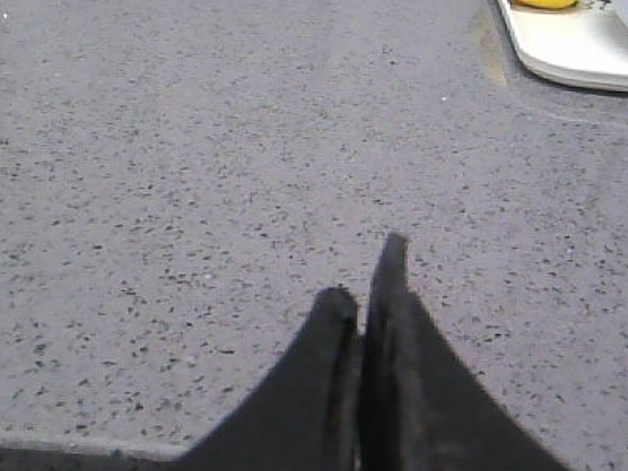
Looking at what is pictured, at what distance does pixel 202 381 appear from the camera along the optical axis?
21.2 centimetres

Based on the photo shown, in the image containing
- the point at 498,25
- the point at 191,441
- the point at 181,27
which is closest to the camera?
the point at 191,441

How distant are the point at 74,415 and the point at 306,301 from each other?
74mm

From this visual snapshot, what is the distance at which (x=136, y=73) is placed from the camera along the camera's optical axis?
15.40 inches

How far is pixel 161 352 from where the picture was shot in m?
0.221

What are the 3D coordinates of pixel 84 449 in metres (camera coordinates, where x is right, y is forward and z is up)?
(-0.053, 0.191, -0.049)

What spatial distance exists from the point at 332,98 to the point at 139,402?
0.713ft

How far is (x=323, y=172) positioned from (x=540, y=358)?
125 millimetres

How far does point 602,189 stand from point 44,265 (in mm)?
218

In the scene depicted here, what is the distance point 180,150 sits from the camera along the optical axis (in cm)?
32.3

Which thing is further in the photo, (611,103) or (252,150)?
(611,103)

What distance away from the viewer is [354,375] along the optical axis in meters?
0.107

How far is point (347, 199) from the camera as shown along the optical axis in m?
0.299

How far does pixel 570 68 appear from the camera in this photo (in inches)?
16.14

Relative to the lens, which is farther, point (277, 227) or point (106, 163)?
point (106, 163)

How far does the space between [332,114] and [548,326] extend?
0.548 feet

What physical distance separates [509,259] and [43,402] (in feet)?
0.508

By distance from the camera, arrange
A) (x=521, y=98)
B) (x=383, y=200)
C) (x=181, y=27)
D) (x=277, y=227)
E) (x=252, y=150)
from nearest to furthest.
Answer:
(x=277, y=227) → (x=383, y=200) → (x=252, y=150) → (x=521, y=98) → (x=181, y=27)

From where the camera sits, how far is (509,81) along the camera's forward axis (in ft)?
1.386

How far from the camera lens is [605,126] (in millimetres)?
378

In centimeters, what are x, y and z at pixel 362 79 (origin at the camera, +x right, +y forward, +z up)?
(2.6, 40.8, 8.4)

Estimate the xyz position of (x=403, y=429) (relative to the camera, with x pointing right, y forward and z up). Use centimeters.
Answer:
(0.9, 8.2, -2.0)

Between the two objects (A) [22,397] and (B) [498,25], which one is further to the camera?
(B) [498,25]
